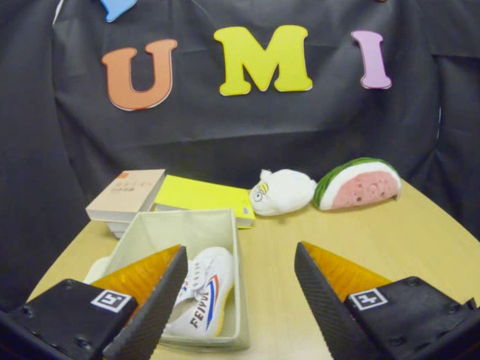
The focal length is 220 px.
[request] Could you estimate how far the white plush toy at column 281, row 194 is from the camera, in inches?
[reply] 22.1
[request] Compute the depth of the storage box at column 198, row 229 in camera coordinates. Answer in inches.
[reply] 15.5
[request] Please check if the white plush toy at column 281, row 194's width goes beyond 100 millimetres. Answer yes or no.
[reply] Yes
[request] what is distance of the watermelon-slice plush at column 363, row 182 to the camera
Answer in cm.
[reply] 54.9
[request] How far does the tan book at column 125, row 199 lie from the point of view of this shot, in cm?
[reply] 47.5
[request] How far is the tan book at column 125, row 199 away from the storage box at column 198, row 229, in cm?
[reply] 22.2
